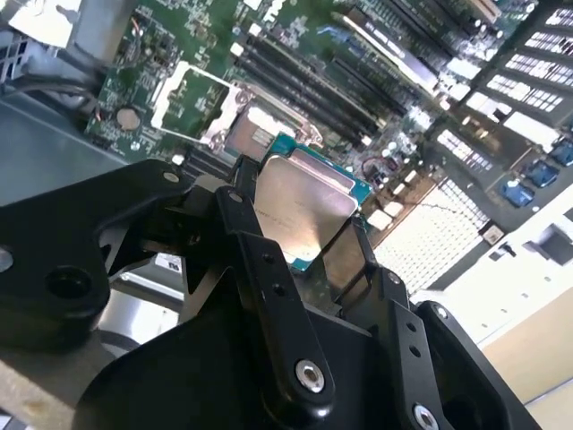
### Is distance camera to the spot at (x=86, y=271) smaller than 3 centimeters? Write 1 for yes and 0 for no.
0

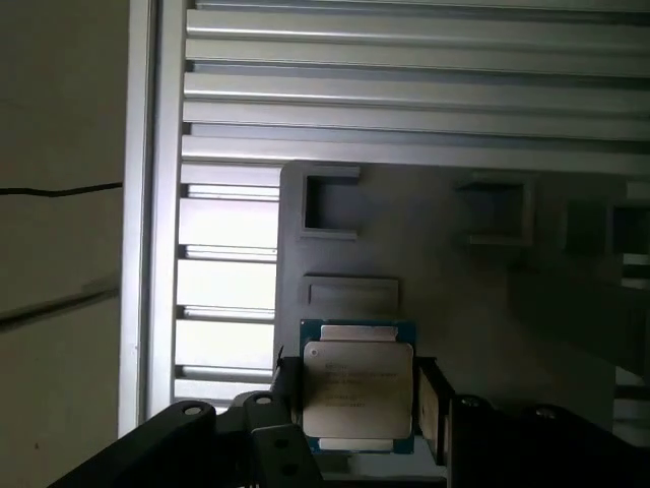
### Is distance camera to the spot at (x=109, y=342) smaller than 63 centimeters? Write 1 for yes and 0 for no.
0

